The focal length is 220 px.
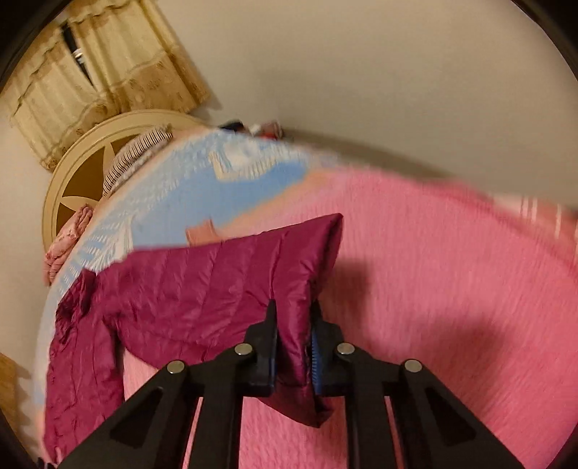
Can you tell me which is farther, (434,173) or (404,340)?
(434,173)

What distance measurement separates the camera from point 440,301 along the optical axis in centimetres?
14.4

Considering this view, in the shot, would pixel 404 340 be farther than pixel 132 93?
No

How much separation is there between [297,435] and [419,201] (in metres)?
0.25

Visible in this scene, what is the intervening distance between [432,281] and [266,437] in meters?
0.18

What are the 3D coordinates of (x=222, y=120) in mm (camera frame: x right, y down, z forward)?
(-575, -1066, 1571)

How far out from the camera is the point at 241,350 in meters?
0.07

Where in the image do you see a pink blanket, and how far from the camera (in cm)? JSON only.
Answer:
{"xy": [433, 288], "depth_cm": 15.3}

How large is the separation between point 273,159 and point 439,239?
1.047ft

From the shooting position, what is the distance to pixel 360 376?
0.06 m

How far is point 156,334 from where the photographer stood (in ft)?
0.68

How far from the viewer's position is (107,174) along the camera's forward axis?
1.09 meters

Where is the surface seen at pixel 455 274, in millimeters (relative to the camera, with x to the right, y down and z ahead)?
(139, 22, 151)

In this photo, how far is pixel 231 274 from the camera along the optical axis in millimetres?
187

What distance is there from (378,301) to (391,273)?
0.03 m

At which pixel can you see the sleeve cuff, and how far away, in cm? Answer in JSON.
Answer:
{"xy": [299, 346], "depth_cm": 8.7}

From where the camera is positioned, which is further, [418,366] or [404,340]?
[404,340]

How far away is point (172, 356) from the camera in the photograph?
181 mm

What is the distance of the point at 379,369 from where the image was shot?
65 millimetres
